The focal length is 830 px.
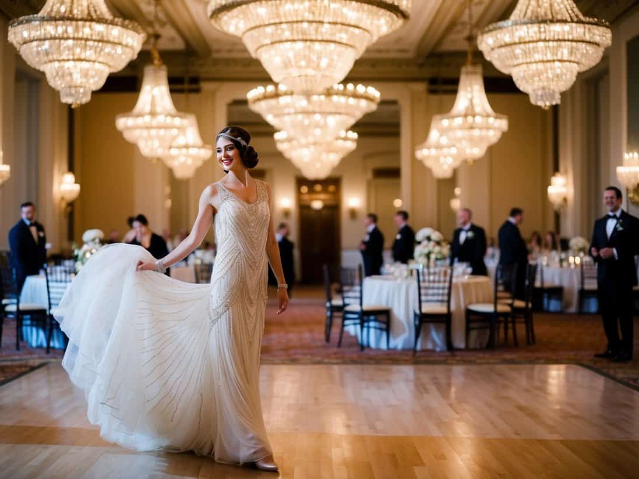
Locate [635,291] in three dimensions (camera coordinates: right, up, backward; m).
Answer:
(4.68, -0.78, -12.32)

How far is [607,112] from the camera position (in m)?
15.9

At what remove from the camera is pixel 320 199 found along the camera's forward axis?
2377cm

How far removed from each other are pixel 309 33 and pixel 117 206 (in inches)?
408

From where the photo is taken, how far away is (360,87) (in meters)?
11.5

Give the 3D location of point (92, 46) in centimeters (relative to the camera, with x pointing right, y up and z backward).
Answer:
(-230, 195, -837)

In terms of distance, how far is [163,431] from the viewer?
4454 mm

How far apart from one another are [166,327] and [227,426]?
2.12 feet

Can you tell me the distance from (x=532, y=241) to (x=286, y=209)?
9.32m

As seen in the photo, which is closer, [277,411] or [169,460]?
[169,460]

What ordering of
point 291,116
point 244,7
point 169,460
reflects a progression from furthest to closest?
point 291,116 → point 244,7 → point 169,460

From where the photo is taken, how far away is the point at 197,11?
14.0 meters

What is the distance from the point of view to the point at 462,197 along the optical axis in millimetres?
17337

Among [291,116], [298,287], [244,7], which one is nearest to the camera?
[244,7]

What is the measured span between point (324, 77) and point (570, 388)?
3.91 meters

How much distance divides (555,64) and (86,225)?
11542 millimetres

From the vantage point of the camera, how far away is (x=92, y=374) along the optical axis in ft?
14.7

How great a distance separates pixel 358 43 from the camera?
26.7 feet

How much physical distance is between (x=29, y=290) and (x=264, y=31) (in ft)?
13.9

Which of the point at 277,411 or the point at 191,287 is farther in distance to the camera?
the point at 277,411

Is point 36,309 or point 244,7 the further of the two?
point 36,309

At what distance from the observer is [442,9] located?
1381 centimetres

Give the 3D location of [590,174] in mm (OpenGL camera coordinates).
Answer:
(5358, 1288, -16403)
